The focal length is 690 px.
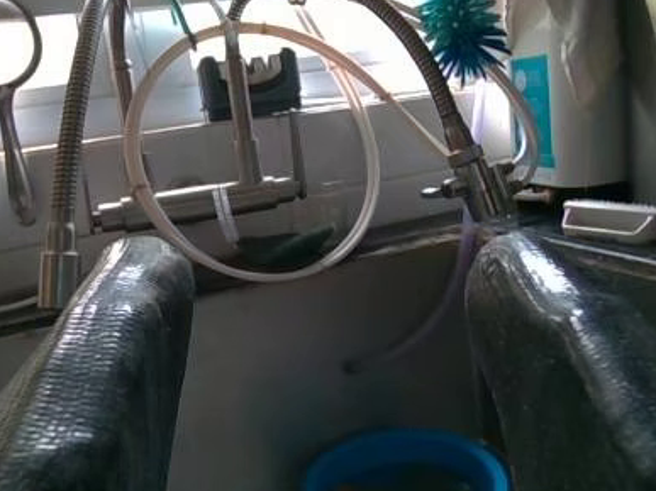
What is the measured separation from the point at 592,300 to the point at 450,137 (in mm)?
417

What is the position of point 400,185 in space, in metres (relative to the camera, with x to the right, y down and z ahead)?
(0.072, -0.060, 0.675)

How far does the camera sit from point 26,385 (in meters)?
0.062

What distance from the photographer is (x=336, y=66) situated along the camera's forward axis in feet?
2.123

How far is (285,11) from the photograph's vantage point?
0.614 metres

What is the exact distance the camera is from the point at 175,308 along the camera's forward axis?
93 mm

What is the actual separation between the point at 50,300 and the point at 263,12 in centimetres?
34.3

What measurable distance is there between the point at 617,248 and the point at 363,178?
242 millimetres

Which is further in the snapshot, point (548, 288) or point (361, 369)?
point (361, 369)

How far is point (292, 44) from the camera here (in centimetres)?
63.8

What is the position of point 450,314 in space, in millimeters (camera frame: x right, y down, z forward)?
(118, 67, 665)

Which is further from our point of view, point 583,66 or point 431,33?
point 583,66

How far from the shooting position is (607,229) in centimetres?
53.7

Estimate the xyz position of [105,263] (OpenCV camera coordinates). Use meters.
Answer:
(-0.032, 0.003, 0.094)

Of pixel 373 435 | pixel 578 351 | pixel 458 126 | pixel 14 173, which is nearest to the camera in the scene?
pixel 578 351

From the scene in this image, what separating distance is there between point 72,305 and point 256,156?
51.9cm

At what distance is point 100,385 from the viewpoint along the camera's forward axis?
6.3 centimetres

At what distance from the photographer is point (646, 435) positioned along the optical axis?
6.2cm

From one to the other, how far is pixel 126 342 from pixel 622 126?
1.951ft

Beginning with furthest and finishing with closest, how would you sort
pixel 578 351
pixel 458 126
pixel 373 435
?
pixel 373 435 > pixel 458 126 > pixel 578 351

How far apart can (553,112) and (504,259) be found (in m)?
0.553

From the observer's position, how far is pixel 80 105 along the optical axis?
1.328ft
